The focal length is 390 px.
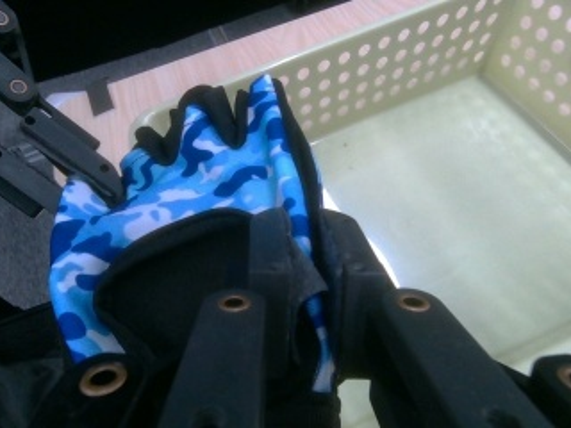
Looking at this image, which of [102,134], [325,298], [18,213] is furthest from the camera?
[18,213]

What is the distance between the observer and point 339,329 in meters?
0.08

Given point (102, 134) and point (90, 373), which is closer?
point (90, 373)

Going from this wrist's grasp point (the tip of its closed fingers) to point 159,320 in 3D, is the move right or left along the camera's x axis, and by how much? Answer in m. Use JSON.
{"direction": "left", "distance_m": 0.032}

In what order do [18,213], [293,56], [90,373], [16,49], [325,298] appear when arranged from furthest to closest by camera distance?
[18,213]
[293,56]
[16,49]
[325,298]
[90,373]

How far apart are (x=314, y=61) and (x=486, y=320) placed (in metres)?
0.19

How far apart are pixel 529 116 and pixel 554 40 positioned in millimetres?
55

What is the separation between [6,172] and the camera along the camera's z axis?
12.3 cm

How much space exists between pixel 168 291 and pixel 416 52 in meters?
0.27

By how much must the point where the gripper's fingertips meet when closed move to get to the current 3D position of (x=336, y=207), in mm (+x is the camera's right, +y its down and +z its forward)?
(34, -11, 171)

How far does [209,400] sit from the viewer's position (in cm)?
4.7

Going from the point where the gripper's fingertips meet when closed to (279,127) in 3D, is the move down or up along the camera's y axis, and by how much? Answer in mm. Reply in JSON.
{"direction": "up", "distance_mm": 29}

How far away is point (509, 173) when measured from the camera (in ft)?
0.93

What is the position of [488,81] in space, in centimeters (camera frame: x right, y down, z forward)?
(16.6, -10.9, 32.7)

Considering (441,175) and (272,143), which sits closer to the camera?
(272,143)

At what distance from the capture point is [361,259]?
0.255ft

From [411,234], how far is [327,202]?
2.43 inches

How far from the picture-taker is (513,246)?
0.26m

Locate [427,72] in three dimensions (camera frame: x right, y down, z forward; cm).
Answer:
(11.1, -11.2, 31.2)

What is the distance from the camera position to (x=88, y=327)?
0.281ft

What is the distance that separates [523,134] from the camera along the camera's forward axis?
0.30 m

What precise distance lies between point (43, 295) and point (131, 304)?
108.4 centimetres

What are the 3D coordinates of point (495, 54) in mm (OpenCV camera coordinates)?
(166, -127, 317)

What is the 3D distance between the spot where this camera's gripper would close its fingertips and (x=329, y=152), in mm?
205

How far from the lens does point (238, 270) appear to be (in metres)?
0.09

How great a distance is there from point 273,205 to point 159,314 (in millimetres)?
37

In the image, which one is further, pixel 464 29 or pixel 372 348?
pixel 464 29
